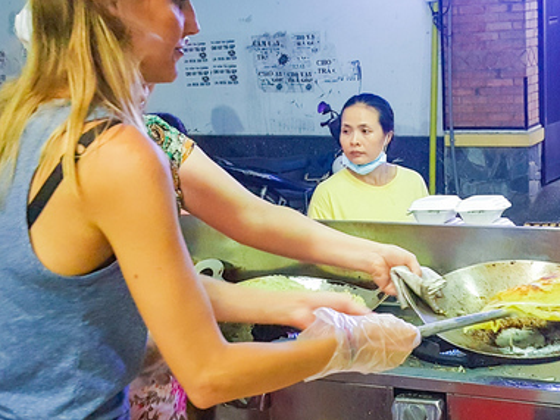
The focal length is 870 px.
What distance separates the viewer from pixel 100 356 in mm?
1506

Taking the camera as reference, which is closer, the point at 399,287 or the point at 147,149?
the point at 147,149

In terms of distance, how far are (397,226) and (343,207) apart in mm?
849

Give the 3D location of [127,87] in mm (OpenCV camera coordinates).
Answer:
(-267, -214, 1530)

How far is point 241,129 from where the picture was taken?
865 cm

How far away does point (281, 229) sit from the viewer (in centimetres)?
258

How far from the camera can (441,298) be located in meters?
2.63

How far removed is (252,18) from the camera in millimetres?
8296

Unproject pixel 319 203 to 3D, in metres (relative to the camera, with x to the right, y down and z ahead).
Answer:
(0.18, -0.03, 4.03)

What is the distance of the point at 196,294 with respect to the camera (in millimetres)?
1424

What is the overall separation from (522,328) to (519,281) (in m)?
0.47

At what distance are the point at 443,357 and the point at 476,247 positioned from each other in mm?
605

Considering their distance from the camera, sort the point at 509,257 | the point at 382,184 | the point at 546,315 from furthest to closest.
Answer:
the point at 382,184 > the point at 509,257 > the point at 546,315

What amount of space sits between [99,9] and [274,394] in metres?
1.43

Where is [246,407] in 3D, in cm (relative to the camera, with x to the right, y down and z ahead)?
(-10, 60, 262)

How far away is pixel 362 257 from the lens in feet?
8.70

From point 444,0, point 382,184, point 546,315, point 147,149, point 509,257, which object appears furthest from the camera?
point 444,0

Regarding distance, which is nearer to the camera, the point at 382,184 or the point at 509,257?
the point at 509,257

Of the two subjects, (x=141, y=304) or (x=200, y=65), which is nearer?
(x=141, y=304)

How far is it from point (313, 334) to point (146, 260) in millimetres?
474

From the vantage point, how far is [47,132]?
1437mm

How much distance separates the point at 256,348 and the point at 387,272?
117cm

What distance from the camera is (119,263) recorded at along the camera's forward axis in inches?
55.9
